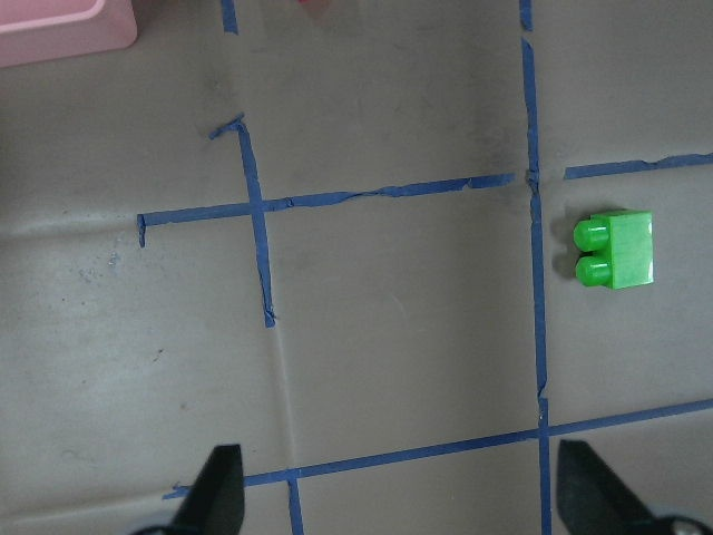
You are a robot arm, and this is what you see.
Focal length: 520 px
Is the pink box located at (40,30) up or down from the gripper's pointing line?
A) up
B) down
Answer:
A) up
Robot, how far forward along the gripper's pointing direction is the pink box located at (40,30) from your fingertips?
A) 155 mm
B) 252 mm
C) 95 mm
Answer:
A) 155 mm
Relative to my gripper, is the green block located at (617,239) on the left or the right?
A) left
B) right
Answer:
B) right
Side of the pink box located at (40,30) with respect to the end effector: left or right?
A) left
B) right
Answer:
A) left
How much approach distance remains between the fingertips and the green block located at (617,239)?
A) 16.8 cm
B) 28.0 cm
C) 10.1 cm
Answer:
B) 28.0 cm
